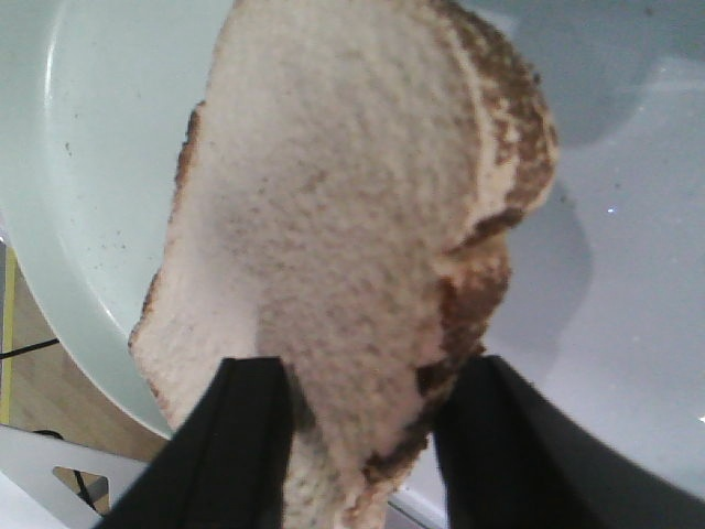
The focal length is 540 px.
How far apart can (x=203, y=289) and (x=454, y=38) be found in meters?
0.10

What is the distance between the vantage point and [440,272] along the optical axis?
0.09 metres

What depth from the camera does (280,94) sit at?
0.399ft

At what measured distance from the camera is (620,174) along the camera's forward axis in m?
0.12

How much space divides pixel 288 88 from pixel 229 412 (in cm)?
6.9

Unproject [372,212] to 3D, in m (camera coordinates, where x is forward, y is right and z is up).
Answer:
(0.104, 0.005, 0.008)

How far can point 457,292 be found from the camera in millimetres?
94

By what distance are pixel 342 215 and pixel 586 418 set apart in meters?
0.08

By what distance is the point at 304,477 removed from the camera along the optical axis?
0.12 meters

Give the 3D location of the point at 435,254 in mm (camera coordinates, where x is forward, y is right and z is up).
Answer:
(94, 15, 0)

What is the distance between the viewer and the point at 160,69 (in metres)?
0.18

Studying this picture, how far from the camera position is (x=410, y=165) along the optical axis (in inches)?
3.82

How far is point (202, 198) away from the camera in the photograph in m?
0.15

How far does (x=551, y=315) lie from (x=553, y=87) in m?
0.06

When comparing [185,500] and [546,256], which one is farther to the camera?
[546,256]

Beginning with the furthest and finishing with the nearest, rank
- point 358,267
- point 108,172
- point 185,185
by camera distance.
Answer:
1. point 108,172
2. point 185,185
3. point 358,267

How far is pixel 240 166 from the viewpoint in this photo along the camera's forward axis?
0.442ft

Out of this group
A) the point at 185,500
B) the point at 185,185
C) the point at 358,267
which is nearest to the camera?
the point at 185,500

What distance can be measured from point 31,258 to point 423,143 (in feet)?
0.61

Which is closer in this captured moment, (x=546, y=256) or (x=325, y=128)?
(x=325, y=128)

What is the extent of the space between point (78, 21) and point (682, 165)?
0.20m

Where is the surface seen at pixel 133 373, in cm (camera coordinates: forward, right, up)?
(20.9, -8.2, -4.6)

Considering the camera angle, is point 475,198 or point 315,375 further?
point 315,375
